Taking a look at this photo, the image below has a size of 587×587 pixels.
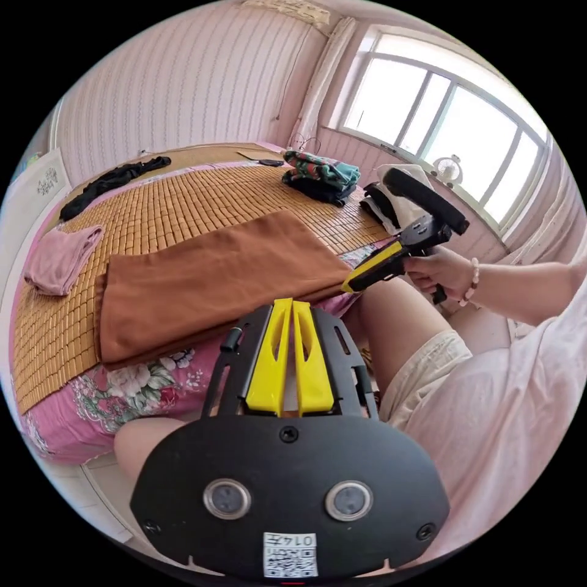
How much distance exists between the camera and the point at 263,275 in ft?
1.134

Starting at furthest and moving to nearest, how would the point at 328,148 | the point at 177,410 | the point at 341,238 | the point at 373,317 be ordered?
the point at 328,148 > the point at 341,238 > the point at 373,317 > the point at 177,410

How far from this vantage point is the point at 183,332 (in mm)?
232

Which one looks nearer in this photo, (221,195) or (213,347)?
(213,347)

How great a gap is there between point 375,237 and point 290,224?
384mm

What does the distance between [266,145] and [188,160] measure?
104.4 centimetres

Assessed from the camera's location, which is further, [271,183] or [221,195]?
[271,183]

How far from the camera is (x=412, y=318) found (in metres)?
0.311

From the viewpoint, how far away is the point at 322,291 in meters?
0.333

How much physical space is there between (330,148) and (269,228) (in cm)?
202.4

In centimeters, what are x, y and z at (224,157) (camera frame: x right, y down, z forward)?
(-51.7, -101.0, 91.2)

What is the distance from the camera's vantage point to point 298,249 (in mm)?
424

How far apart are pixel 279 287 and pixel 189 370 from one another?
223 millimetres

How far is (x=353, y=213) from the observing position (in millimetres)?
722

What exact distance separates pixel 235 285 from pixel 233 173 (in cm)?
77.9

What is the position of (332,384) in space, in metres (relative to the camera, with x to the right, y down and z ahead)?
(0.015, 0.037, 0.068)

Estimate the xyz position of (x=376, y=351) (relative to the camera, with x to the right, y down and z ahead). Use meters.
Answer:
(0.181, 0.118, 0.355)

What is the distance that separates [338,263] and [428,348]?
0.871 ft

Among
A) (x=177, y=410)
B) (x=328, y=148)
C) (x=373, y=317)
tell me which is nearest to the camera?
(x=177, y=410)

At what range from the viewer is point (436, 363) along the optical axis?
0.217 m

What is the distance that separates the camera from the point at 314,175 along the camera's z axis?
0.662 metres

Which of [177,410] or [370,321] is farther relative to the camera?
[370,321]

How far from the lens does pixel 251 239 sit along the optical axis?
0.411 meters
